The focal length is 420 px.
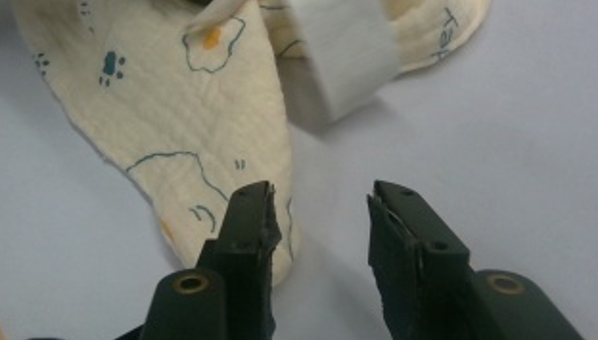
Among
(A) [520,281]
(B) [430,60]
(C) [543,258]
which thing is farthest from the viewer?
(B) [430,60]

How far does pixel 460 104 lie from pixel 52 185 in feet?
0.557

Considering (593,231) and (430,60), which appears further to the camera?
(430,60)

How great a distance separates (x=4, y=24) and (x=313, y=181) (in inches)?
8.19

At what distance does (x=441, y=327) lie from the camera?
0.239 feet

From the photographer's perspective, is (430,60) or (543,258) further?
(430,60)

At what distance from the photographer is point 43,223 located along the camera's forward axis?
15.9 cm

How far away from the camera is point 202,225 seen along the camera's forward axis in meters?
0.138

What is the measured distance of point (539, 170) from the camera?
150 millimetres

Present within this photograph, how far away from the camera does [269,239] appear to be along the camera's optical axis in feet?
0.280

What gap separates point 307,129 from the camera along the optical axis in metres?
0.169

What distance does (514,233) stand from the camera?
0.454 ft

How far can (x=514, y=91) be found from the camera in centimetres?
17.1

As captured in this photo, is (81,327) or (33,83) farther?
(33,83)

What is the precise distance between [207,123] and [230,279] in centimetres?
9.4

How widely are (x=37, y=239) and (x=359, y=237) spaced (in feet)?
0.402

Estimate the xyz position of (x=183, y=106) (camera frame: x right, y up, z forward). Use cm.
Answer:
(-4.6, 2.5, 16.5)

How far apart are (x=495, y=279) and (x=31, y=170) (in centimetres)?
18.2

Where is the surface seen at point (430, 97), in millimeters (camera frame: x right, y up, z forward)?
(53, 29, 172)

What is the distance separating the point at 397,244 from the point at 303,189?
0.075 metres

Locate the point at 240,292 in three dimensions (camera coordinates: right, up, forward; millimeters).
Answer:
(-10, -22, 72)

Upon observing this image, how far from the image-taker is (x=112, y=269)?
146 millimetres

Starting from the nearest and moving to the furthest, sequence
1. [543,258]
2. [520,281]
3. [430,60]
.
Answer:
[520,281], [543,258], [430,60]
